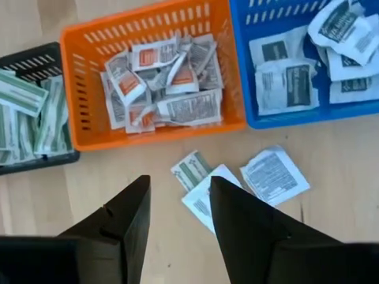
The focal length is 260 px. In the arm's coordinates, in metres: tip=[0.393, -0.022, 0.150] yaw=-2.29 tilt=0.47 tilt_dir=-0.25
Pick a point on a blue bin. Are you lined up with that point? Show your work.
Blue bin: pixel (320, 54)
Where the gripper would land: (201, 173)
Offset right in the image ~ 0.106 m
Offset up in the image ~ 0.105 m
Image right, in the arm's axes = (cos(yaw), sin(yaw)) = (cos(-2.29), sin(-2.29)) = (-0.659, -0.752)
Image up, in the arm's axes = (-sin(yaw), cos(yaw)) = (0.752, -0.659)
Move = offset right * image right + offset up * image up = 0.106 * (-0.659, -0.752) + 0.105 * (0.752, -0.659) = (0.009, -0.149) m
New position = tip + move = (0.393, -0.022) + (0.009, -0.149) = (0.402, -0.171) m
Length of the move = sqrt(0.009**2 + (-0.149)**2) = 0.149 m
Lined up (within 0.02 m)? 0.149 >= 0.02, so no
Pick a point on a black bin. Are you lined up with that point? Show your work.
Black bin: pixel (5, 110)
Where the gripper would land: (201, 173)
Offset right in the image ~ -0.199 m
Offset up in the image ~ 0.065 m
Image right, in the arm's axes = (cos(yaw), sin(yaw)) = (cos(-2.29), sin(-2.29)) = (-0.659, -0.752)
Image up, in the arm's axes = (-sin(yaw), cos(yaw)) = (0.752, -0.659)
Move = offset right * image right + offset up * image up = -0.199 * (-0.659, -0.752) + 0.065 * (0.752, -0.659) = (0.180, 0.107) m
New position = tip + move = (0.393, -0.022) + (0.180, 0.107) = (0.573, 0.085) m
Length of the move = sqrt(0.180**2 + 0.107**2) = 0.209 m
Lined up (within 0.02 m)? 0.209 >= 0.02, so no
